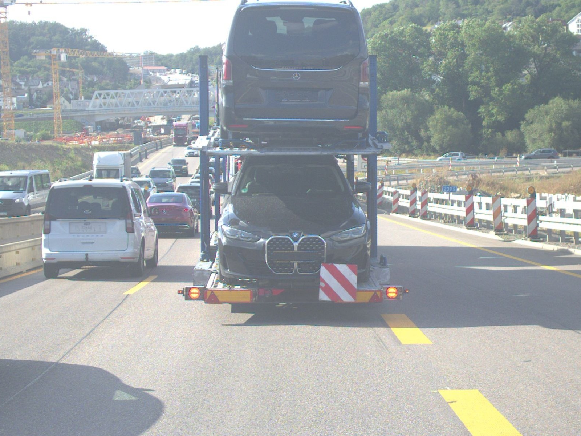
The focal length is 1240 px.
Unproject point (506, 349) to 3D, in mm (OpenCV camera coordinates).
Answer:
(2073, 1256, 11959)

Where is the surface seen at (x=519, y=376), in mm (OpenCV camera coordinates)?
(1895, 1301, 10282)

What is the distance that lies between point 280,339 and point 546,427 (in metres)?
5.32

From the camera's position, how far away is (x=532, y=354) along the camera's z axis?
11780 mm

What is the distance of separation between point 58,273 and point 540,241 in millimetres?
15267

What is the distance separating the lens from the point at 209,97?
17572 millimetres

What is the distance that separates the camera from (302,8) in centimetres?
1472

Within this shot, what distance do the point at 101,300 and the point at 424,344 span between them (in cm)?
703

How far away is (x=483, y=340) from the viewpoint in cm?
1290

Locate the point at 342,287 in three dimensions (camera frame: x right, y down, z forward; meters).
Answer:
(0.60, 0.78, 14.15)

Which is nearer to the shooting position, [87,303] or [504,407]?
[504,407]

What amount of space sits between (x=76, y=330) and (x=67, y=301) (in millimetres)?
3884

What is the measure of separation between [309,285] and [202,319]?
4.82ft

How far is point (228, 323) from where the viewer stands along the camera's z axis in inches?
575

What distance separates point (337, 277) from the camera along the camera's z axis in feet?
46.1

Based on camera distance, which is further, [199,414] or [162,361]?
[162,361]

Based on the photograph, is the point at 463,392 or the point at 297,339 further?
the point at 297,339

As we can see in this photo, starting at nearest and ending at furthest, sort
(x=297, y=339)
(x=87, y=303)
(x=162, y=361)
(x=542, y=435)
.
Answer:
(x=542, y=435)
(x=162, y=361)
(x=297, y=339)
(x=87, y=303)

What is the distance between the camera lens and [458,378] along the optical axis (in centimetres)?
1029

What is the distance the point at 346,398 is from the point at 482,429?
1.56m

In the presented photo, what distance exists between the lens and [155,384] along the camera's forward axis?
10175 mm

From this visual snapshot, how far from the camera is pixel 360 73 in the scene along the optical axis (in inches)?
581

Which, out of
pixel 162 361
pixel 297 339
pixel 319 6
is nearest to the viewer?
pixel 162 361
